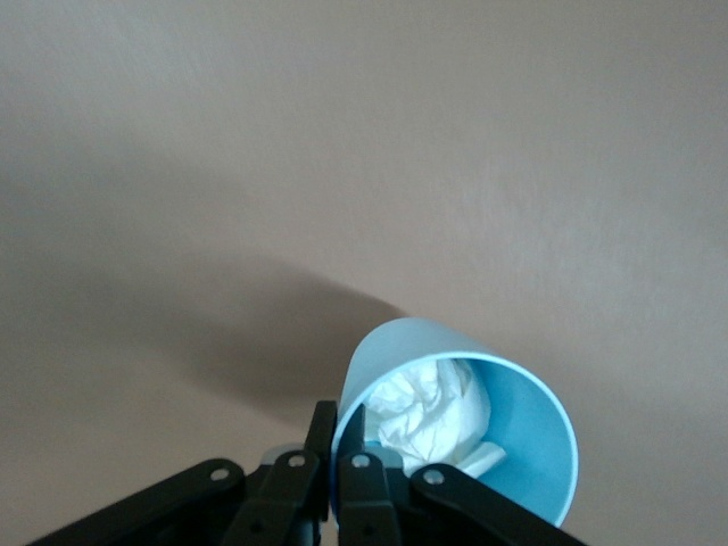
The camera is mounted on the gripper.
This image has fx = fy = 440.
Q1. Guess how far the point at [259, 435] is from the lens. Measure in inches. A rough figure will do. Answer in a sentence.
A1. The point at [259, 435] has a depth from the camera of 9 in.

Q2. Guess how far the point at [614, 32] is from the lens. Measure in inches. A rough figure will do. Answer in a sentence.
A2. The point at [614, 32] has a depth from the camera of 9 in.

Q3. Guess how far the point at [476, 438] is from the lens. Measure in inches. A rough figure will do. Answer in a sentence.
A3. The point at [476, 438] has a depth from the camera of 7 in.

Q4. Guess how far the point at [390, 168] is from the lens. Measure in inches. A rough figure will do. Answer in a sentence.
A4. The point at [390, 168] has a depth from the camera of 9 in.

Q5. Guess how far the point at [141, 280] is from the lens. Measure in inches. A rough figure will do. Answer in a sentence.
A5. The point at [141, 280] has a depth from the camera of 9 in.

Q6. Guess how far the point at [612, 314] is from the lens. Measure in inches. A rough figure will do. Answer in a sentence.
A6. The point at [612, 314] has a depth from the camera of 10 in.

